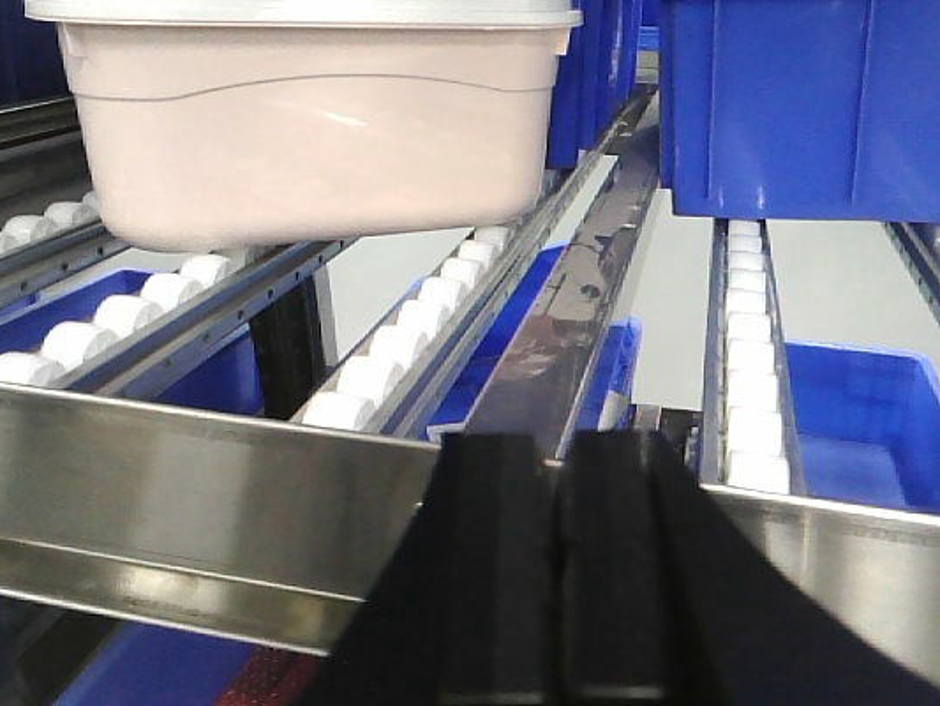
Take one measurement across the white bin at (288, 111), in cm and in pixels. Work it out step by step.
True size ~ 27.0 cm
Opposite edges: (78, 115), (549, 108)
Size in pixels = sqrt((549 - 78)**2 + (115 - 108)**2) = 471 px
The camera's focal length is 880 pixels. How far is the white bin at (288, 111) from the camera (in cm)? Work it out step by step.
Distance from the camera = focal length * true size / size in pixels = 880 * 27.0 / 471 = 50.4 cm
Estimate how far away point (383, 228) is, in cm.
53.8
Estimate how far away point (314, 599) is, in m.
0.319
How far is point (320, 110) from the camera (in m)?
0.487
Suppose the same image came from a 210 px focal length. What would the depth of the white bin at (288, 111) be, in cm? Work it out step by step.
Distance from the camera = focal length * true size / size in pixels = 210 * 27.0 / 471 = 12.0 cm
